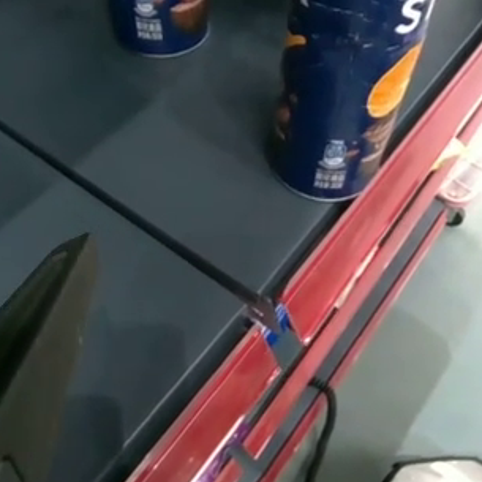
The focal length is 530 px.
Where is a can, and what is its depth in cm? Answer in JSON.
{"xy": [361, 22], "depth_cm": 21.3}
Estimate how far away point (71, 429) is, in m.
0.235
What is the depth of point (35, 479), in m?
0.089
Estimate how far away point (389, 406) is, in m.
1.218
